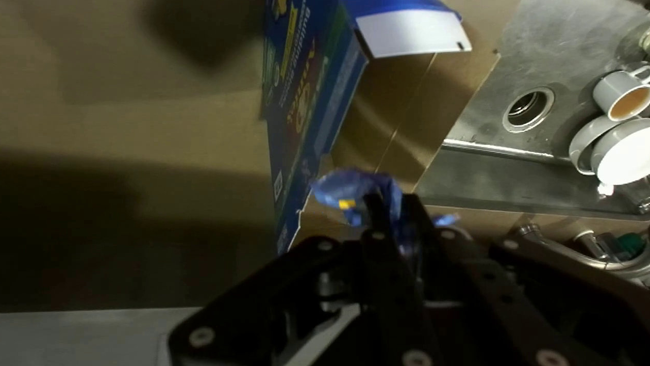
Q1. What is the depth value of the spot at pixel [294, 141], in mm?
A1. About 272 mm.

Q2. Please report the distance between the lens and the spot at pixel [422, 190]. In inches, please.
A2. About 27.9 in.

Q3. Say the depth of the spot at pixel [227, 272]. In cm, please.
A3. About 62.2 cm.

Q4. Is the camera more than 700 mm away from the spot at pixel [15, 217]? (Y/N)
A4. N.

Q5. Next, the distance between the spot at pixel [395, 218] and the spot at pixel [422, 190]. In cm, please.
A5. About 57.3 cm.

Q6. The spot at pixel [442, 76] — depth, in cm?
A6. About 19.6 cm.

